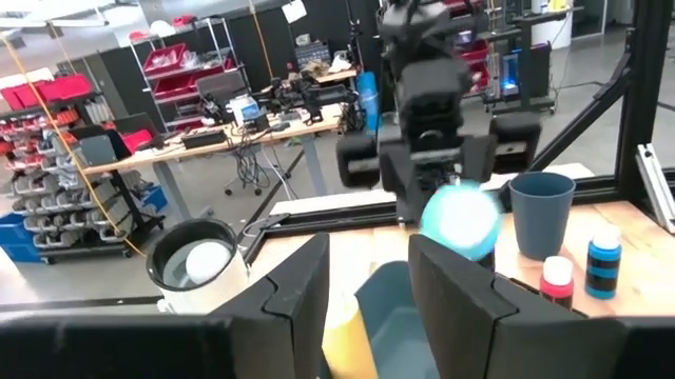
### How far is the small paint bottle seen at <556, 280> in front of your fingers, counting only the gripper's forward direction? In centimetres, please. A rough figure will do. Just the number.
23

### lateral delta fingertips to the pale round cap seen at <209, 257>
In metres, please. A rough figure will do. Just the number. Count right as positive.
-0.18

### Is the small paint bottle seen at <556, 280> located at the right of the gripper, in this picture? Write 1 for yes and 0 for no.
1

